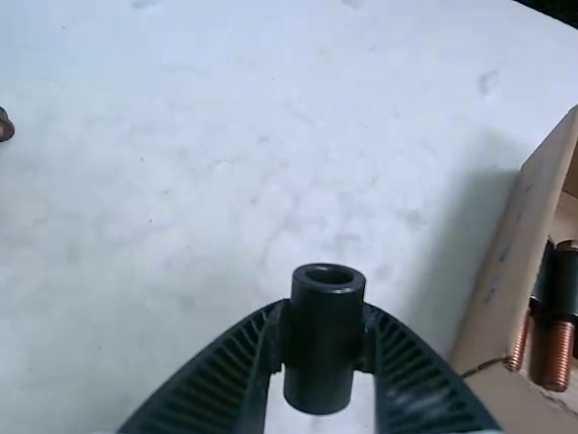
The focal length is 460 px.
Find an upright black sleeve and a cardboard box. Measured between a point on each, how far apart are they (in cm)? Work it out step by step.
Upright black sleeve: pixel (324, 335), depth ≈ 12.0 cm
Cardboard box: pixel (522, 252), depth ≈ 18.5 cm
Gap in the image plane ≈ 8.1 cm
Depth gap = 18.5 - 12.0 = 6.5 cm
Total distance = sqrt(gap in the image plane^2 + depth gap^2) = sqrt(8.1^2 + 6.5^2) = 10.4 cm
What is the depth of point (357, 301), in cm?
12.1
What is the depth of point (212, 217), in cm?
20.9
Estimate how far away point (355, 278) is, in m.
0.13
